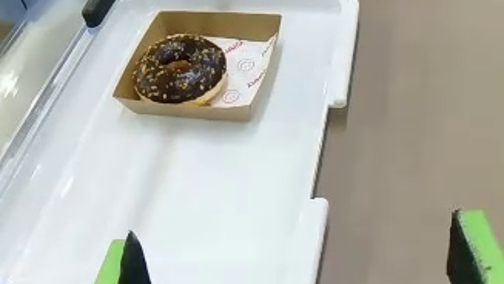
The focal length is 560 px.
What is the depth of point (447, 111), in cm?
48.8
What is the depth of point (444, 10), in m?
0.587
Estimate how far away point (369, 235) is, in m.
0.415
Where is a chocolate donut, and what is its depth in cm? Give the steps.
Position in the image: (181, 70)
Endpoints: (136, 69), (225, 69)
Apparent size = 225 - 136 = 89 px
Actual size ≈ 8.9 cm
Distance = focal length × actual size / apparent size = 560 × 8.9 / 89 = 56.0 cm
